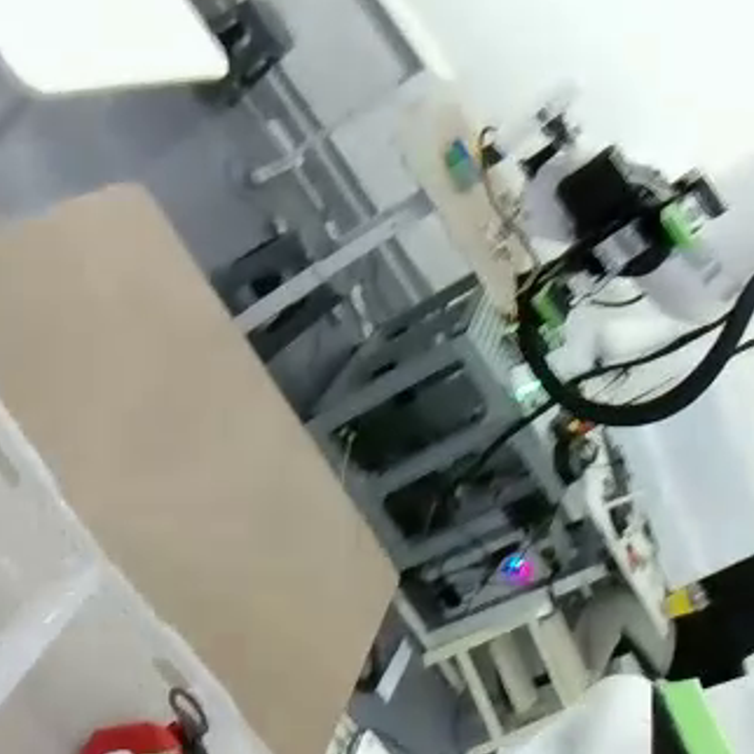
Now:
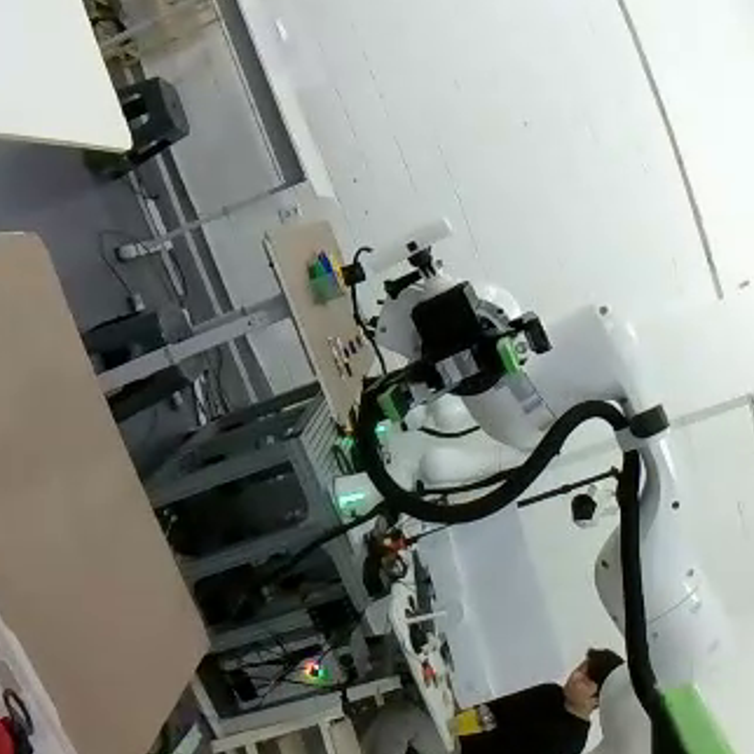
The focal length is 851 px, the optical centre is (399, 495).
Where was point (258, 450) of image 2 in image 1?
[428, 352]
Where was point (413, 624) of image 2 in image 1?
[611, 508]
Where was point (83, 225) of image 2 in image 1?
[206, 159]
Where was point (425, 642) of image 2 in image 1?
[625, 526]
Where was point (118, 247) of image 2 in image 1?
[247, 173]
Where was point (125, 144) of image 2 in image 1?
[220, 71]
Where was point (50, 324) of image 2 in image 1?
[168, 276]
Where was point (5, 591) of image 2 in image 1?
[162, 574]
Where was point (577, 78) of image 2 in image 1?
out of view
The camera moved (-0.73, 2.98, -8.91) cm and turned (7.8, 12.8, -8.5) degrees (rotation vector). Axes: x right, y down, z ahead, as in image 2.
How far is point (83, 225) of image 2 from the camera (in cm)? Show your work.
Same point in image 1: (206, 159)
Lens distortion: too large to triangulate
Depth by eye ≈ 305.3 cm
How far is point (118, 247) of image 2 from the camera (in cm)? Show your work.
Same point in image 1: (247, 173)
Lens distortion: too large to triangulate
Depth by eye ≈ 329.4 cm
